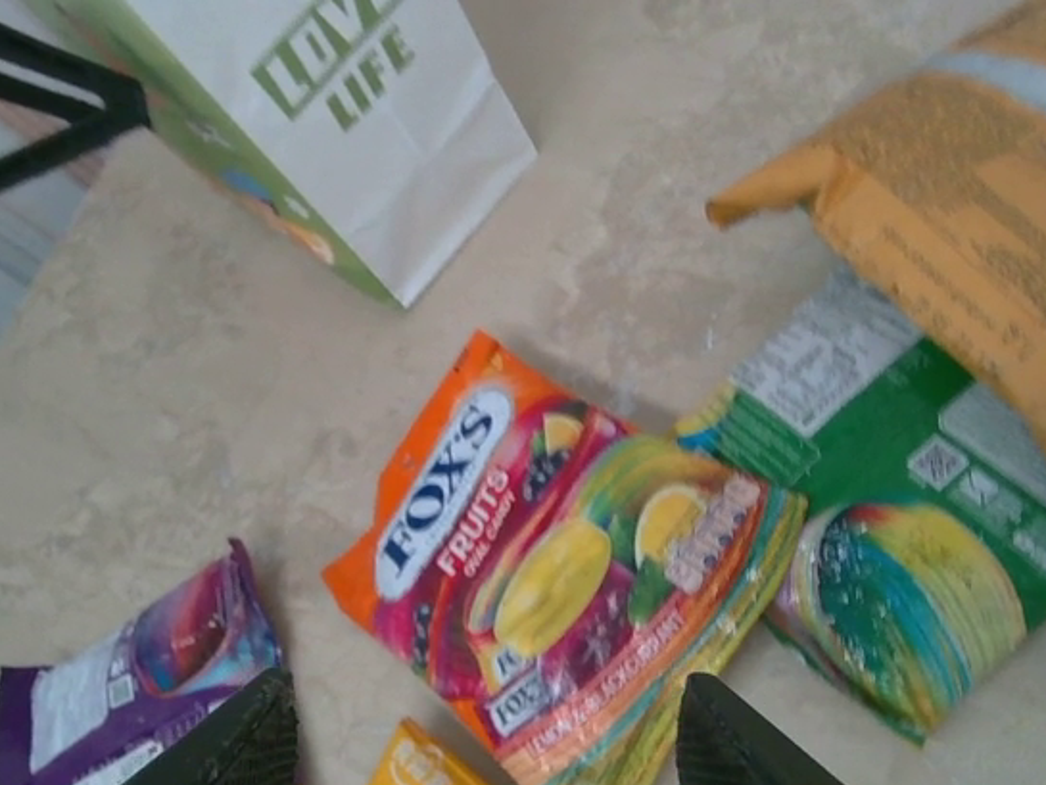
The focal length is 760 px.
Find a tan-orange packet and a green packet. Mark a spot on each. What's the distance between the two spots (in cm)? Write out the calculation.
Tan-orange packet: pixel (949, 212), depth ≈ 21.5 cm
Green packet: pixel (912, 519), depth ≈ 22.1 cm
Offset in the image plane ≈ 8.9 cm
Depth offset = 22.1 - 21.5 = 0.6 cm
Distance = √(offset in the image plane² + depth offset²) = √(8.9² + 0.6²) = 8.9 cm
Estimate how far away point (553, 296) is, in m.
0.355
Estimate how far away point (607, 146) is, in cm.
37.7
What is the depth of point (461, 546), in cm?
29.3
